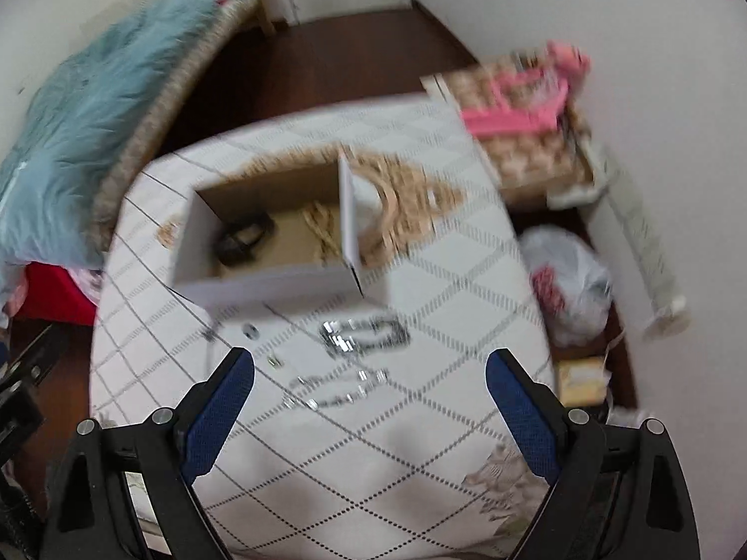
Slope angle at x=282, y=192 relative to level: 83 degrees
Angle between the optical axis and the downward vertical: 24 degrees
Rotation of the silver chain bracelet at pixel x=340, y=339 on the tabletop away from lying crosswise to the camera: 5 degrees
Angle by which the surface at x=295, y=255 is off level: 1 degree
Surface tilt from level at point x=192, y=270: 87 degrees
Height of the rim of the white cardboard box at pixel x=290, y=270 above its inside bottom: 7 cm
